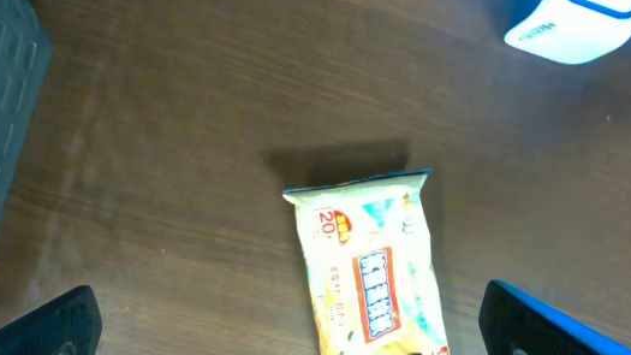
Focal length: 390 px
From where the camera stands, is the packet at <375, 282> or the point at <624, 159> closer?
The packet at <375, 282>
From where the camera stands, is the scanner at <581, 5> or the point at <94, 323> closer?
The point at <94, 323>
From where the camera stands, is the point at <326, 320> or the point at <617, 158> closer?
The point at <326, 320>
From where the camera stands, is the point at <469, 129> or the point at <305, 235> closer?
The point at <305, 235>
